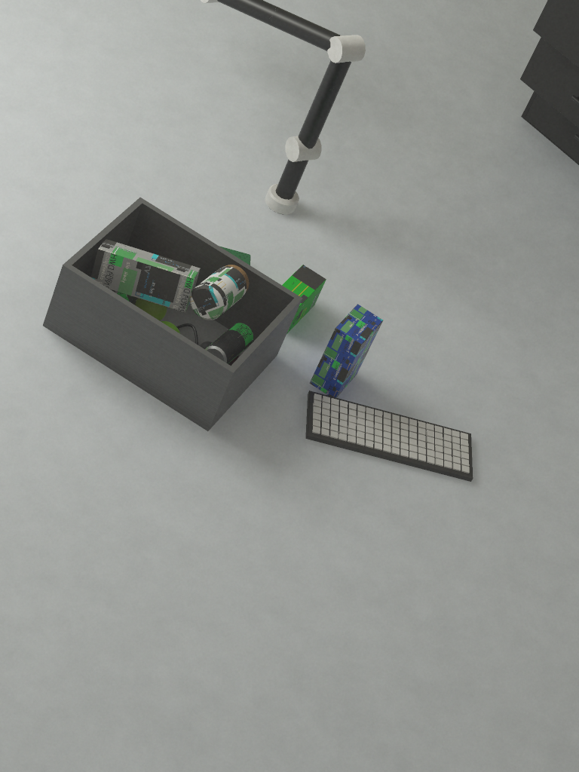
At what distance from the camera does the keyboard near <389, 436> appear? (Unit: m) No need to be exact. -> Depth: 4.1 m.
At what distance from the camera does the box near <346, 351> appear? (Unit: m) No need to be exact. -> Depth: 4.0 m.
At what distance from the camera does the spot at pixel <286, 323> appear? (Unit: m) No need to be exact. -> Depth: 4.0 m.
At what distance from the camera does the jar near <219, 292> appear? (Unit: m) No need to be exact. -> Depth: 3.9 m.
